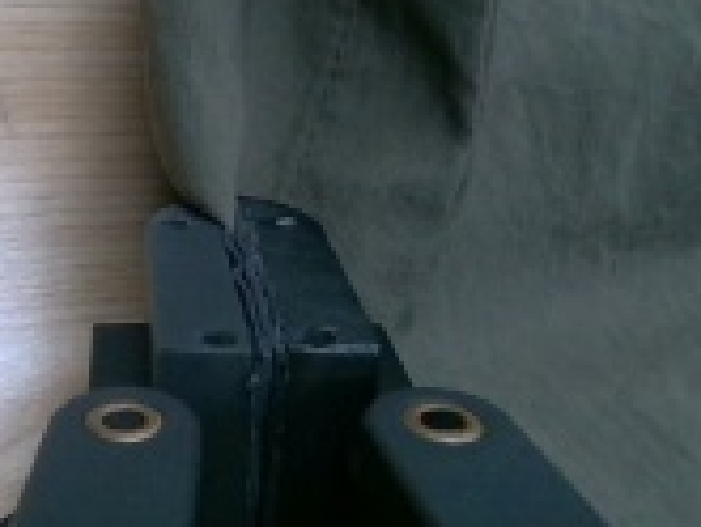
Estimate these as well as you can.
### checking depth order, the garment located at [622, 99] or the spot at pixel [48, 388] nearer the camera?
Options: the garment located at [622, 99] | the spot at pixel [48, 388]
the spot at pixel [48, 388]

### How far away does the spot at pixel [448, 116] sit from the point where this was shot?
Options: 8cm | 28cm | 15cm | 4cm
15cm

### nearer the camera? the spot at pixel [112, 201] or the spot at pixel [558, 520]
Options: the spot at pixel [112, 201] | the spot at pixel [558, 520]
the spot at pixel [558, 520]

